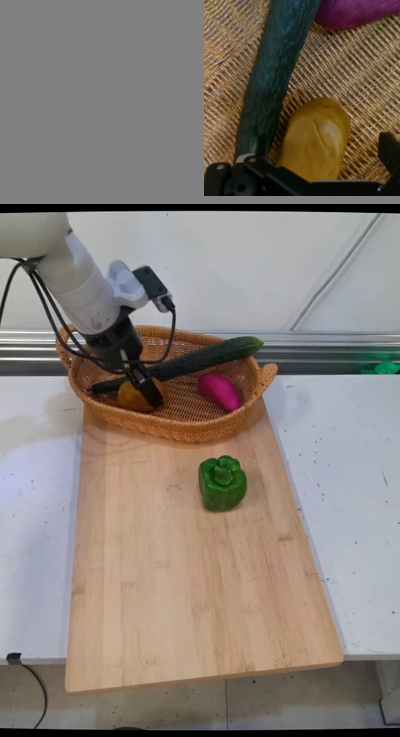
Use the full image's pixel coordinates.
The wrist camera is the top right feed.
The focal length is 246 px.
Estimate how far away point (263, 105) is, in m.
0.207
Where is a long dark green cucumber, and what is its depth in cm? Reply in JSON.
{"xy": [275, 69], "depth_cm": 20.1}
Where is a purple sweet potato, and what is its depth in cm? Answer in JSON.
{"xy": [357, 12], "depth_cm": 20.6}
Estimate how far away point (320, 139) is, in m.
0.185
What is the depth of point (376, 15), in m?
0.210
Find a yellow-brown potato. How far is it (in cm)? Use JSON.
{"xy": [318, 139], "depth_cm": 18.5}
